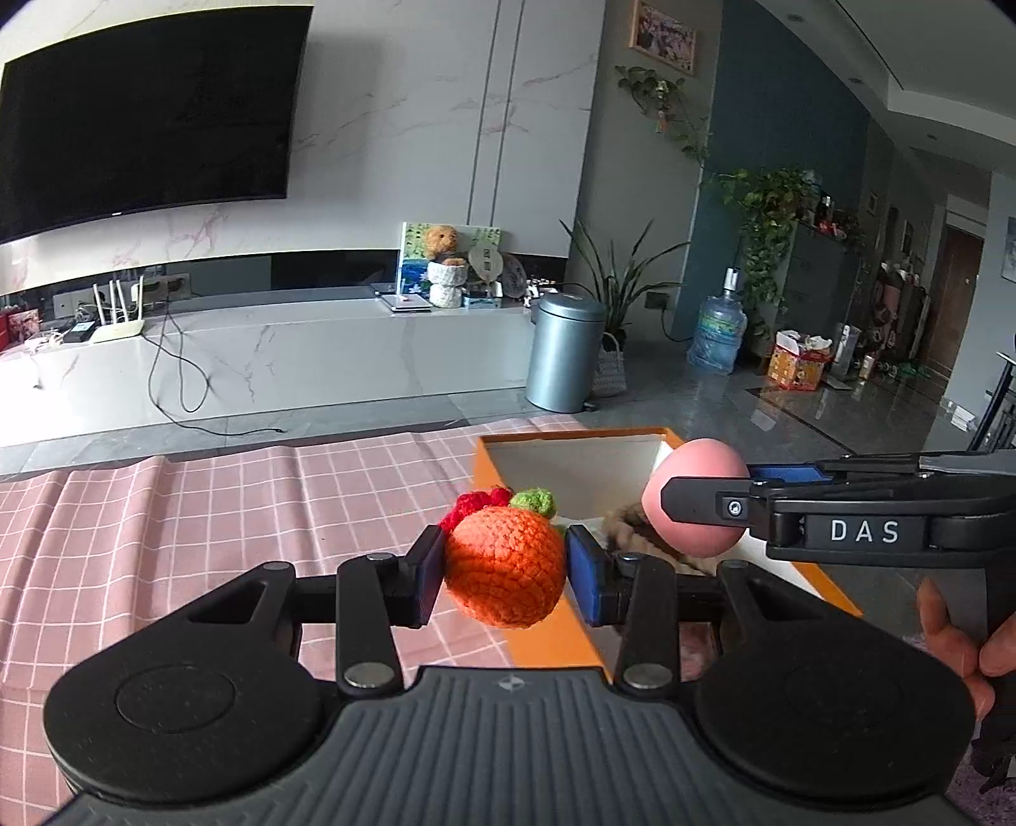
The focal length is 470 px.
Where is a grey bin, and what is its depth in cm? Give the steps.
Position in the image: (566, 353)
Opposite edges: (531, 350), (597, 355)
Apparent size = sqrt((597 - 531)^2 + (355 - 350)^2) = 66 px
Actual size: about 23.6 cm
Distance = focal length * actual size / apparent size = 470 * 23.6 / 66 = 168.1 cm
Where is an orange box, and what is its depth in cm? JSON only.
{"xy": [572, 439], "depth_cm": 45.3}
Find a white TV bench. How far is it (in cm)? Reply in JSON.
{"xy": [286, 356], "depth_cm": 139.2}
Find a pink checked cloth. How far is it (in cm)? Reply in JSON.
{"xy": [254, 509], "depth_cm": 45.1}
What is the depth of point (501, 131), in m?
1.581
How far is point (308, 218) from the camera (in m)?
1.439
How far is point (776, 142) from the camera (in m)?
2.164
